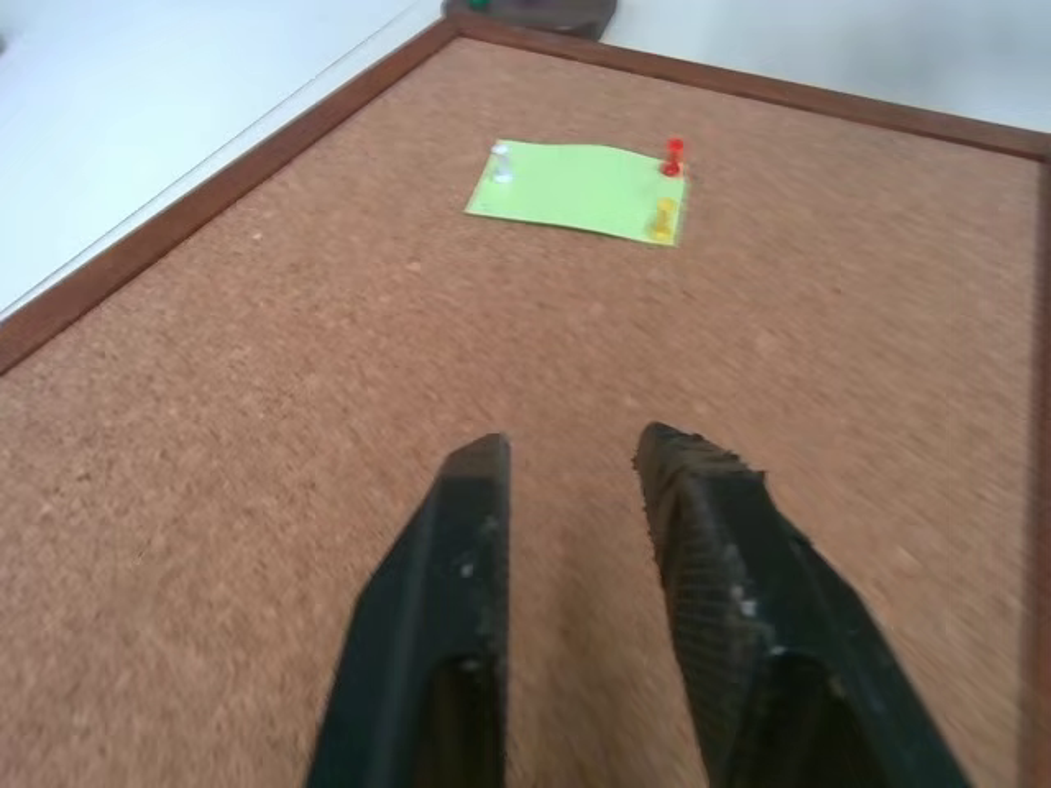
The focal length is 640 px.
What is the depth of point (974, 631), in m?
0.132
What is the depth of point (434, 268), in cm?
21.1
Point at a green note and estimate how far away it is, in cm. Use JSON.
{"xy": [585, 187], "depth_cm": 23.6}
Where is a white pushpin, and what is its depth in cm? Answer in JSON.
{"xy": [501, 173], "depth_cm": 24.4}
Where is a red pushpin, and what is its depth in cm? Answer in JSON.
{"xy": [674, 168], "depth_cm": 23.8}
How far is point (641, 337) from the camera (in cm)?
18.8
